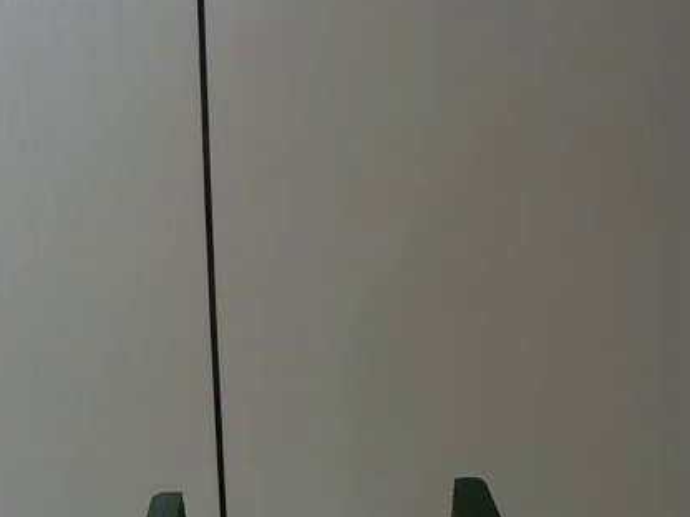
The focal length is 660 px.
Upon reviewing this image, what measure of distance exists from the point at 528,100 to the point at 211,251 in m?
0.209

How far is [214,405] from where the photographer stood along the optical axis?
38.7cm

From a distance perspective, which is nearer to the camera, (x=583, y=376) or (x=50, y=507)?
(x=50, y=507)

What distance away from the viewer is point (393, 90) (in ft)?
1.298

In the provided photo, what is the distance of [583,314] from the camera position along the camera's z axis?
0.421 metres

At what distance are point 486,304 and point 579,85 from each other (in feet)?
0.464

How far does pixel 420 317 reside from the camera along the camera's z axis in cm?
40.6

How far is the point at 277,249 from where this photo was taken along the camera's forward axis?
0.390 metres

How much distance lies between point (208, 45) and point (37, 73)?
0.097 metres

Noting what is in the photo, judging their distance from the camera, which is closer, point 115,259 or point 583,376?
point 115,259

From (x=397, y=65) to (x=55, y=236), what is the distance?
22.2cm

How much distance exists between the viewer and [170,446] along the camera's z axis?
381 mm

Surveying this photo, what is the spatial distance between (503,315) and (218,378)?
181 mm

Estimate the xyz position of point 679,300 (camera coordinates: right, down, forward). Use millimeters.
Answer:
(213, 28, 428)

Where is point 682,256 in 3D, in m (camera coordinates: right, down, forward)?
(0.212, -0.001, 0.423)

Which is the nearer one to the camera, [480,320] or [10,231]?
[10,231]

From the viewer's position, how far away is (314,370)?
396 millimetres

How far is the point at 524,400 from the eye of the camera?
420mm

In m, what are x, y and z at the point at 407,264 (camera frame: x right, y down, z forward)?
(0.037, 0.004, 0.403)

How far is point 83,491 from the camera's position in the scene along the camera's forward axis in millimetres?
371

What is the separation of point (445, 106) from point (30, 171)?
24.3cm
